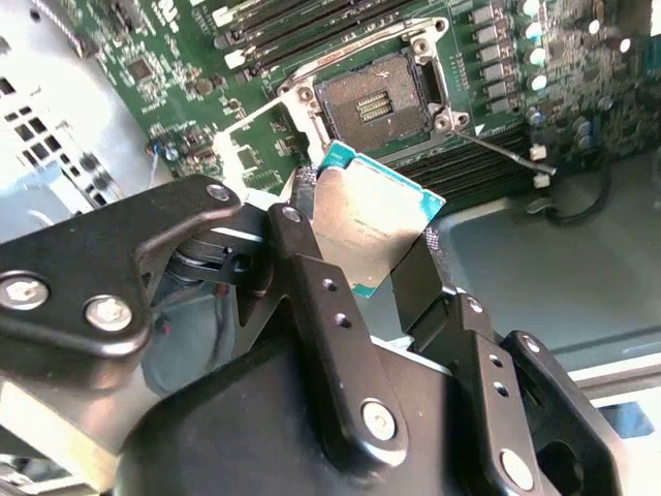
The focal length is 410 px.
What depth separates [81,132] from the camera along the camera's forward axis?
0.279 meters

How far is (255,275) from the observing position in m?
0.109

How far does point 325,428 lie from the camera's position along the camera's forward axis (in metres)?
0.062

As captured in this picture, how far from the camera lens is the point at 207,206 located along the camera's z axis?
96 mm

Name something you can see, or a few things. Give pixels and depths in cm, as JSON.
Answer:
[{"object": "motherboard", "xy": [187, 71], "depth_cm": 24.0}, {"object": "cpu", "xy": [381, 222], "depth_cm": 14.9}]

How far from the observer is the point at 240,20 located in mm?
216

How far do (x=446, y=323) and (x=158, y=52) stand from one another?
0.222m

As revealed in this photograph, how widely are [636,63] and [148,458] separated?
296 millimetres

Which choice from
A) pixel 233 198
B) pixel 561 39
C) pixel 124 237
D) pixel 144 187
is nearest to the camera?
pixel 124 237

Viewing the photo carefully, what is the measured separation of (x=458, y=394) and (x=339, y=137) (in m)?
0.198

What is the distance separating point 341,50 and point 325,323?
19.9 centimetres

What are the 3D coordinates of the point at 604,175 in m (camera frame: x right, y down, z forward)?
(0.175, -0.045, 0.257)

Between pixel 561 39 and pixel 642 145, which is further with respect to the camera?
pixel 642 145

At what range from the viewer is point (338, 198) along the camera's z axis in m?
0.142

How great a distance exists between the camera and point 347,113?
0.814 ft

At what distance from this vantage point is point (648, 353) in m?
0.155

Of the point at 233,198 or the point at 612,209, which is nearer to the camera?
the point at 233,198

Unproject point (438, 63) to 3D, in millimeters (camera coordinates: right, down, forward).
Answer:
(61, -102, 227)
